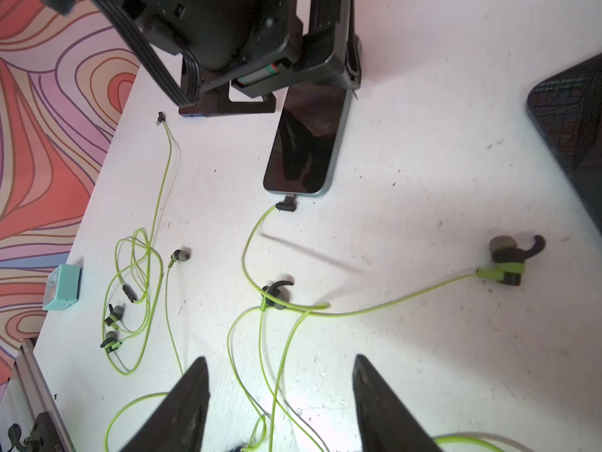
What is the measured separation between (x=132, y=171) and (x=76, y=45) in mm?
313

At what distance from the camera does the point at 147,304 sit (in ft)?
1.002

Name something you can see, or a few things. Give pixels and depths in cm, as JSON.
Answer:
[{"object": "rubbery dark earbud", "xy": [277, 291], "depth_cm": 21.4}, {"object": "mint-green clock", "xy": [64, 287], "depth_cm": 39.0}, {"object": "angled dark plug", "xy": [286, 206], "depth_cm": 23.6}]

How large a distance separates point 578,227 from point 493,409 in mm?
100

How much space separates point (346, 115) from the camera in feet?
0.778

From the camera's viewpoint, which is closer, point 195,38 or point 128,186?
point 195,38

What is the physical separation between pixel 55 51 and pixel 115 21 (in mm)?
582

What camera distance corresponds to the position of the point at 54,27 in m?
0.454

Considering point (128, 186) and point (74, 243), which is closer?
point (128, 186)

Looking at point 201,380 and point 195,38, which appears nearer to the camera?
point 201,380

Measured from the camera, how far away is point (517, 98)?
6.85 inches

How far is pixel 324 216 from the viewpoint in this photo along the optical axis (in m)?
0.221

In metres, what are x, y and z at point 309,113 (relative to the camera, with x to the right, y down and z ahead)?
(0.007, -0.104, 0.251)

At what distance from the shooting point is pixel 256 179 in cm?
27.2

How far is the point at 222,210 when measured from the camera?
0.285 m

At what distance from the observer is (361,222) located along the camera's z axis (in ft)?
0.667

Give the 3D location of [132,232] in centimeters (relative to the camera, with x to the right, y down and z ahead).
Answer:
(-25.9, 1.0, 36.8)

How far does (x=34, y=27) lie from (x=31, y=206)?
12.29 inches
